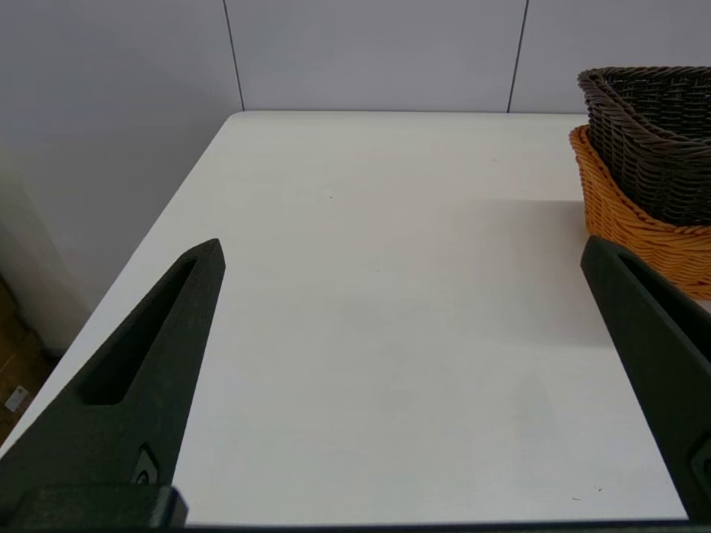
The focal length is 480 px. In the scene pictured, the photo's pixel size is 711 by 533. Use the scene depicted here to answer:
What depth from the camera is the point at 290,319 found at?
37.7 cm

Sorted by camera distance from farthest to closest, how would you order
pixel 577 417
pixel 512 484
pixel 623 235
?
pixel 623 235 → pixel 577 417 → pixel 512 484

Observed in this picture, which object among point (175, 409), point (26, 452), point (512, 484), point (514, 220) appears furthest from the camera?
point (514, 220)

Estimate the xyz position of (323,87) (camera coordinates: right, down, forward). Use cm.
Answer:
(-4.4, -24.8, 66.7)

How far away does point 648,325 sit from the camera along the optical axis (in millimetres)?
93

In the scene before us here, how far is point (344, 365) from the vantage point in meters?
0.34

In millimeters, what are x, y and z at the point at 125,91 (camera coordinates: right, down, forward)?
(-321, -245, 683)

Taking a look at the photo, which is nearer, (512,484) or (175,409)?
(175,409)

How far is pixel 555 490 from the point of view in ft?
0.89

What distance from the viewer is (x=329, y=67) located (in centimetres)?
64.8

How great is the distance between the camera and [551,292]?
0.40m

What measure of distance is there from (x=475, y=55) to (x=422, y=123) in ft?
0.37

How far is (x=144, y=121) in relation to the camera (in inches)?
27.99

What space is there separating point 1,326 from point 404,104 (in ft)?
3.15

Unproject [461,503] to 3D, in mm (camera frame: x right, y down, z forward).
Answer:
(61, 135, 266)

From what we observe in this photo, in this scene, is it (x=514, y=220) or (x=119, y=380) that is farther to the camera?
(x=514, y=220)

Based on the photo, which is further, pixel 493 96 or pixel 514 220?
pixel 493 96

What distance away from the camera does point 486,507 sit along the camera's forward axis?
265 mm

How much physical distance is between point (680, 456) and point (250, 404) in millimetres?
274

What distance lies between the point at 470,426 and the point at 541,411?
0.05m

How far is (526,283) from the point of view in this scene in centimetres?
40.8

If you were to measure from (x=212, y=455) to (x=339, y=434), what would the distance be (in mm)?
78

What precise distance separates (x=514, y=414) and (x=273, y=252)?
0.809ft
